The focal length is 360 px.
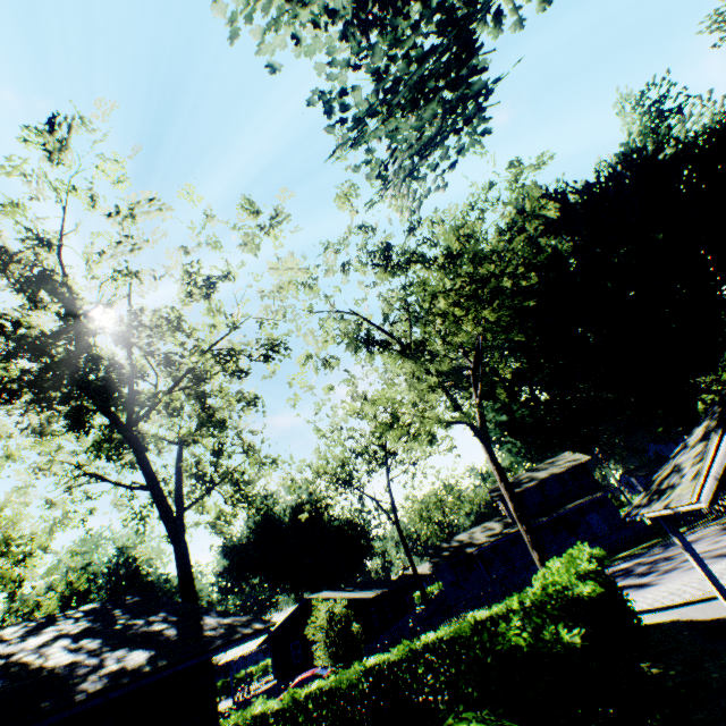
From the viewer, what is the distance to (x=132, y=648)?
6227 millimetres

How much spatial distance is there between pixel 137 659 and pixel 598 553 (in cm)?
1414

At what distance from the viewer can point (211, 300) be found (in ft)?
52.6

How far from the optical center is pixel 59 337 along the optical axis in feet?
50.0

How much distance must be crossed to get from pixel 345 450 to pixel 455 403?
35.9 m

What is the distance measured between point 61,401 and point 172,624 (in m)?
11.9

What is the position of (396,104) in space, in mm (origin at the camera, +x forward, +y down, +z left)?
(6359, -4521, -586)

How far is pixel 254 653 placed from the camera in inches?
3118

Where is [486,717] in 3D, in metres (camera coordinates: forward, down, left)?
(3.48, 3.40, -1.18)

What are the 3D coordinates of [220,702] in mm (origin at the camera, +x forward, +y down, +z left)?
(53312, 49897, 20908)

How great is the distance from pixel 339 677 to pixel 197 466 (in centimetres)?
1123

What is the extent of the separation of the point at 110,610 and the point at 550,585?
11.1 m

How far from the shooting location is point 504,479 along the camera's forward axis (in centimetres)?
1969

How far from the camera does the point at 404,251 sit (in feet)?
64.8

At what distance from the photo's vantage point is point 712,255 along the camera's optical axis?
32.4 meters

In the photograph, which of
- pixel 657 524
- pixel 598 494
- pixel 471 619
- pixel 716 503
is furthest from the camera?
pixel 657 524

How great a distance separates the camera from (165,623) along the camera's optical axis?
7.46 m

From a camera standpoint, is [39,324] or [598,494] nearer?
[39,324]

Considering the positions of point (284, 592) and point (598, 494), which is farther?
point (284, 592)

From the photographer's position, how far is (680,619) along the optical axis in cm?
1239

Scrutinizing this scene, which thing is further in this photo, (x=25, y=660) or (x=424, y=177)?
(x=424, y=177)

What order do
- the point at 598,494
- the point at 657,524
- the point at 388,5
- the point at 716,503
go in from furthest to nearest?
the point at 657,524, the point at 598,494, the point at 716,503, the point at 388,5

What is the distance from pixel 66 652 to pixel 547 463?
159 feet
